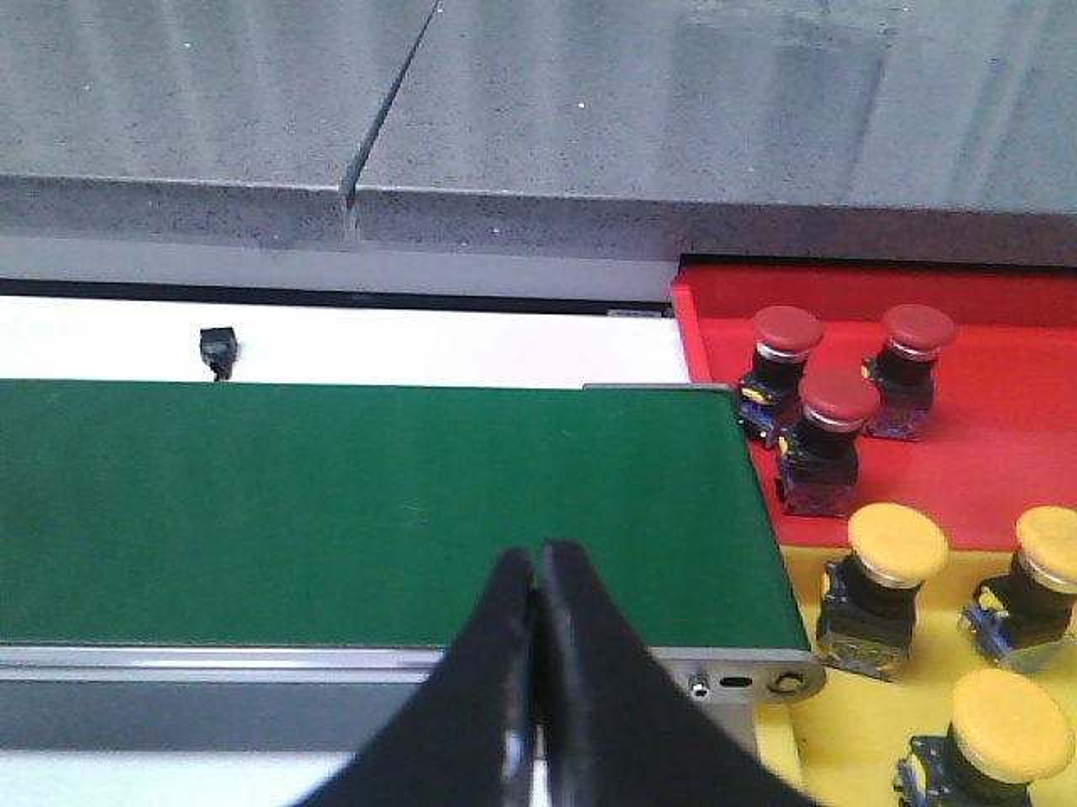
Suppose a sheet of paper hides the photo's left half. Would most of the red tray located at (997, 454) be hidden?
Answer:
no
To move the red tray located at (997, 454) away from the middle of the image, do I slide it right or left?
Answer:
right
